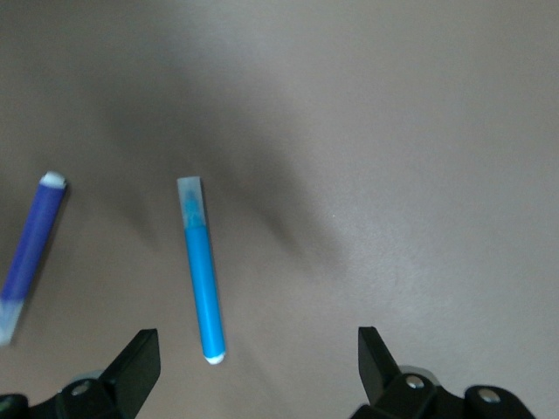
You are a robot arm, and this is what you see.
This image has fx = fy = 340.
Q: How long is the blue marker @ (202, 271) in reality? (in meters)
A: Roughly 0.131 m
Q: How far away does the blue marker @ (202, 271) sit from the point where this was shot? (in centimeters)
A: Roughly 23.1 cm
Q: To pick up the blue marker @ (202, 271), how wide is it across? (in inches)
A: Roughly 0.6 in
